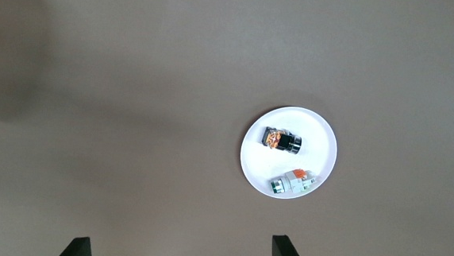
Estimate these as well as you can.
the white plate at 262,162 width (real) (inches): 7.2
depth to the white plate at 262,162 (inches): 23.8
